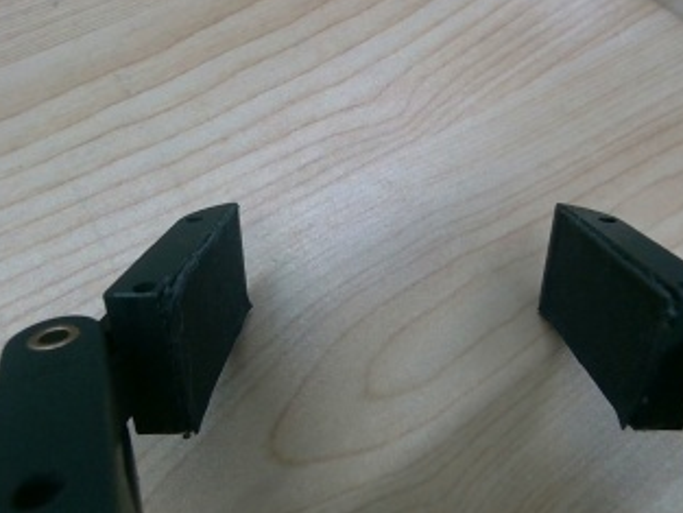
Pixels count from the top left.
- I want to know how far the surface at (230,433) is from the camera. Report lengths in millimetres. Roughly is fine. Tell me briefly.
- Maybe 95 millimetres.
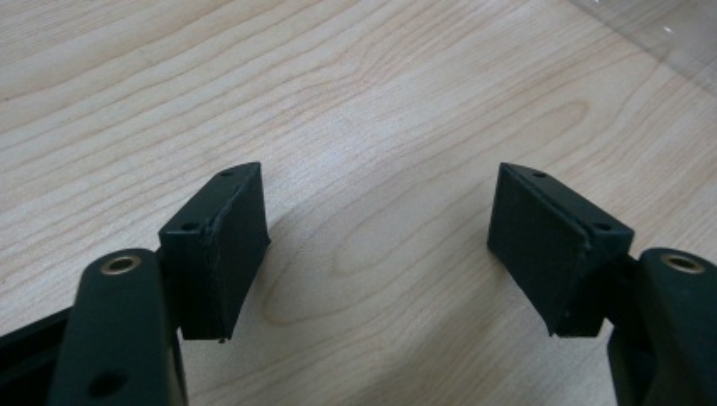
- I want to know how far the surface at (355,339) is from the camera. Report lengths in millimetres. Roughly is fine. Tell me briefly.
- Maybe 95 millimetres.
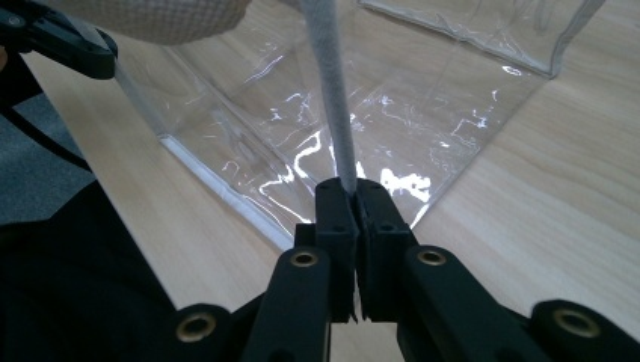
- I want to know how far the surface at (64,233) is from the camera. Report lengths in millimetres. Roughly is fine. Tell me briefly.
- Maybe 315 millimetres.
